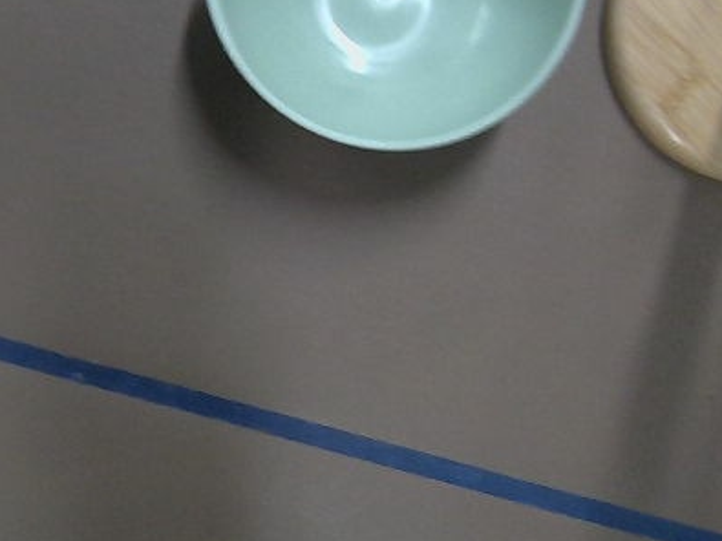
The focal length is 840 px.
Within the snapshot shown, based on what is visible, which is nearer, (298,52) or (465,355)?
(298,52)

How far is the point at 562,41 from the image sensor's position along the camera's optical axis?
29.1 centimetres

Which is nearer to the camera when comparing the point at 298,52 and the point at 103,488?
the point at 298,52

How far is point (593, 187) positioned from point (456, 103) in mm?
79

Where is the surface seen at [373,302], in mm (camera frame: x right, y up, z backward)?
(5, -13, -351)

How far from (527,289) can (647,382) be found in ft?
0.211

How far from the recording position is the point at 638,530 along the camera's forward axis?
36.9cm

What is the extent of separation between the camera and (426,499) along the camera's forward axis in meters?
0.360

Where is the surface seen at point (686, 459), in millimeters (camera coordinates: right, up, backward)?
(136, -79, -368)

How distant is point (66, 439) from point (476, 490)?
0.170m

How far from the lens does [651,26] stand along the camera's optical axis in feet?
1.126

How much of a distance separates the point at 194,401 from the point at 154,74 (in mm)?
135

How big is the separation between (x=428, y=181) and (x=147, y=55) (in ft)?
0.414

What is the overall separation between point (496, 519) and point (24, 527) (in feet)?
0.636

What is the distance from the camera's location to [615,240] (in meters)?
0.357

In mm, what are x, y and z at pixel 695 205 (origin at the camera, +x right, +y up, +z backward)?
(139, 27, -359)

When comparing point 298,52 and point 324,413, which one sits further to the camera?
point 324,413

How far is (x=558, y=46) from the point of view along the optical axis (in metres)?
0.291

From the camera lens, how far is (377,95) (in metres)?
0.324

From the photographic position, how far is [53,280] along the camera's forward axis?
0.339 meters

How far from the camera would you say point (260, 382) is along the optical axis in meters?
0.350
